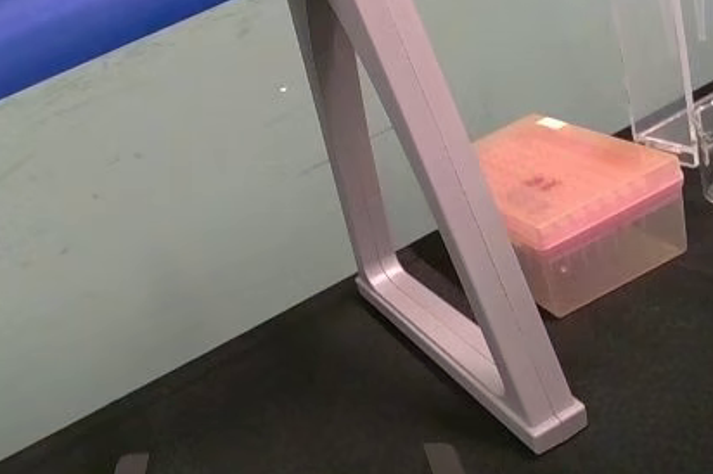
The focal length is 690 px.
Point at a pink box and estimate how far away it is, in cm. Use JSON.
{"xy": [577, 206], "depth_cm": 29.6}
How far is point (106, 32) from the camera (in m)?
0.226
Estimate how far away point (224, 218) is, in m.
0.689
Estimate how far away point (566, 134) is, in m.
0.341
